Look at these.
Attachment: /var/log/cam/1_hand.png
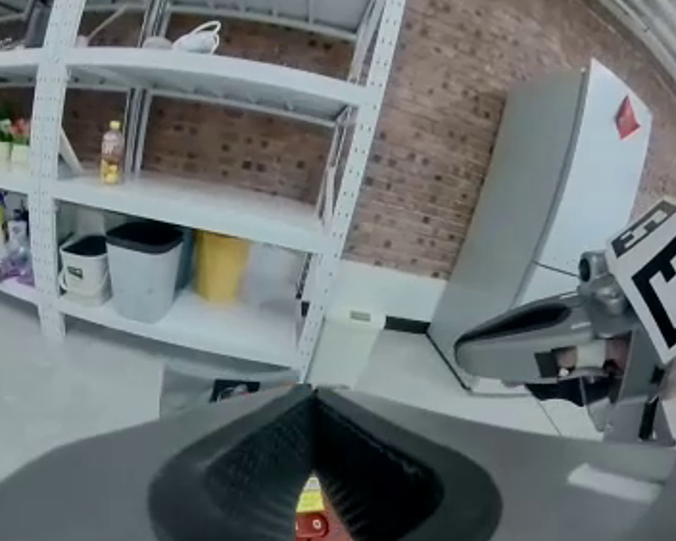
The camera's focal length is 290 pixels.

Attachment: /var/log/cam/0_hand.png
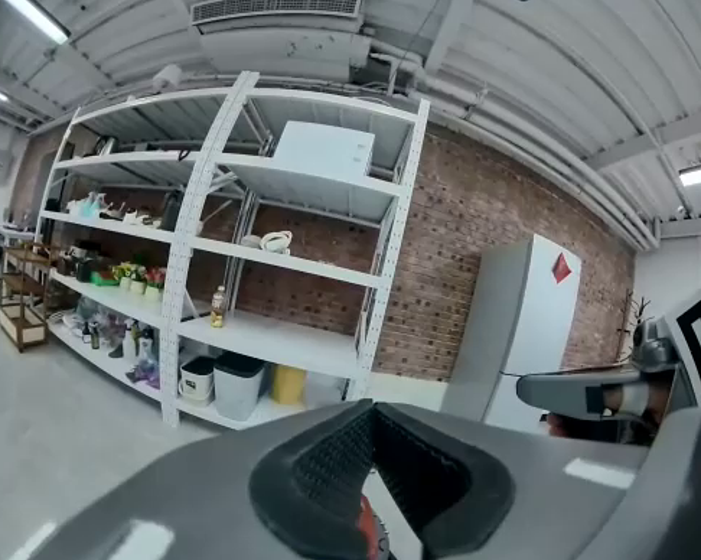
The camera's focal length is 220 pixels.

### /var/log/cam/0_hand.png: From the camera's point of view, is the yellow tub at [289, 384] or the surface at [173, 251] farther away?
yellow tub at [289, 384]

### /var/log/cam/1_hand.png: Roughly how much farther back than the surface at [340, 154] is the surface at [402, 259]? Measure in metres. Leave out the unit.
0.26

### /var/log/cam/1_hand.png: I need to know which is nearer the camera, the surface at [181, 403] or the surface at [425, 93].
surface at [181, 403]

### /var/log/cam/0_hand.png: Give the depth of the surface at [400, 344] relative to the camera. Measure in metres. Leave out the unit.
1.58

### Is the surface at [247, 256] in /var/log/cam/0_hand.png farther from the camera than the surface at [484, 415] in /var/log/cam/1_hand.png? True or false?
False

